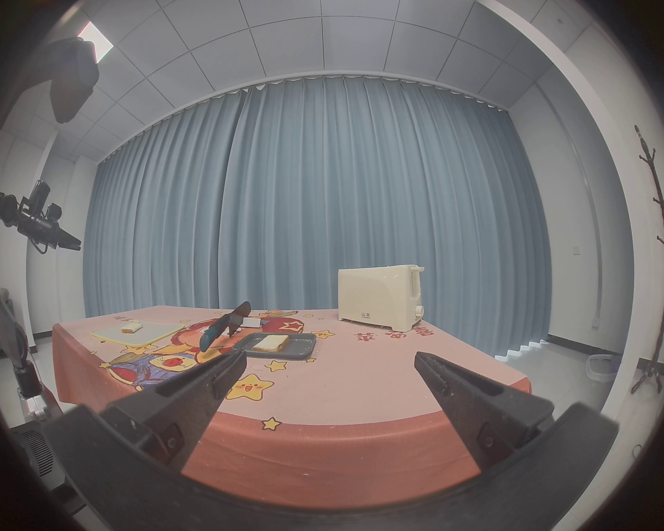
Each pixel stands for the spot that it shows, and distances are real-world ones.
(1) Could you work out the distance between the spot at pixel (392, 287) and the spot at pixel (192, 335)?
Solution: 1.7 ft
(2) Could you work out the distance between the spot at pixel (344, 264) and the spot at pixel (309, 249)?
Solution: 0.9 ft
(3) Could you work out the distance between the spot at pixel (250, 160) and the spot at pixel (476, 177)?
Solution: 6.3 ft
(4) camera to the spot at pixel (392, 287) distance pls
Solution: 1.4 ft
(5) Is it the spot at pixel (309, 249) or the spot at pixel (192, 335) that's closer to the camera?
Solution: The spot at pixel (192, 335)
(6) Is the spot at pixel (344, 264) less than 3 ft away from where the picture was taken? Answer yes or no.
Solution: No
